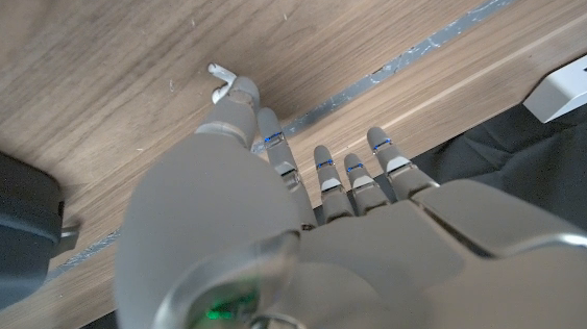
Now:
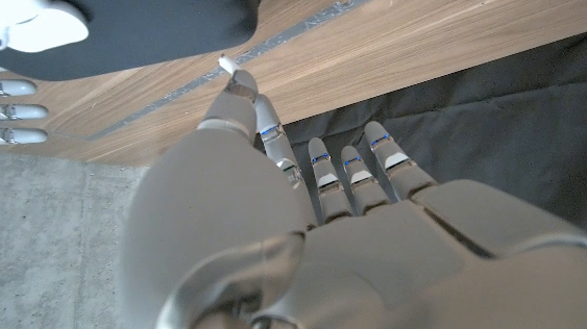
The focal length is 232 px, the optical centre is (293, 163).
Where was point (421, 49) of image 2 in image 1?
[313, 183]
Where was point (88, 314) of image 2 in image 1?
out of view
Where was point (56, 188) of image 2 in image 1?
out of view
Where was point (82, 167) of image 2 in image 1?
out of view
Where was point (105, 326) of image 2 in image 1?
out of view
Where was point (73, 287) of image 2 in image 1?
out of view
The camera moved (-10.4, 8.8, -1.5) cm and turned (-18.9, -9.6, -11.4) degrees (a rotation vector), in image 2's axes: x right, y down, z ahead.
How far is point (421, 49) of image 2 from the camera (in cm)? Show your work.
In image 1: (313, 183)
Lens distortion: small, but non-square pixels can throw off triangulation
Depth ≈ 36.4 cm
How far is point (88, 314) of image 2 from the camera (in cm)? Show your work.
In image 1: out of view, so can't triangulate
Depth ≈ 66.0 cm
